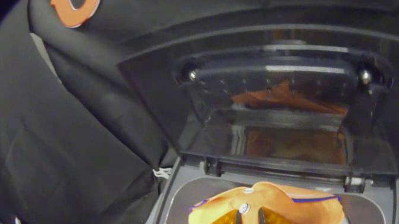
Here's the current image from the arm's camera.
How long would a straight line from the raised lid at (283, 97) to the washing machine at (390, 216) be? A rough figure will do.
Answer: 248 millimeters
How long would a straight line from point (344, 114) to point (256, 9) be? A rough figure will do.
Answer: 370 millimeters
How long would a straight line from point (283, 136) to point (356, 188) be? A rough figure will do.
Answer: 150 millimeters
How long would a straight line from point (352, 149) to point (115, 202) be? A rough figure will do.
Answer: 1217 millimeters
